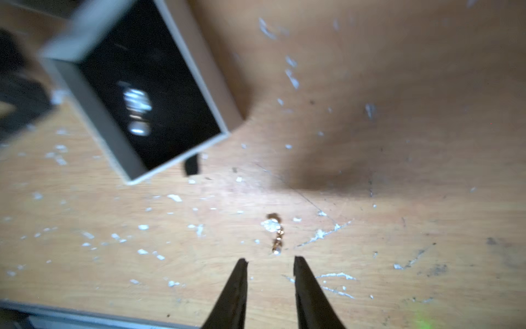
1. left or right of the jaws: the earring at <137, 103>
left
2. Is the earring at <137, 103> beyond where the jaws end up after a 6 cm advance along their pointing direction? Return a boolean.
False
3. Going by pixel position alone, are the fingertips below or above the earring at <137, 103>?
Below
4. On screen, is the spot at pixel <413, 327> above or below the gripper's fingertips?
Below
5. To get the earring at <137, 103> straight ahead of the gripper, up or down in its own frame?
Up
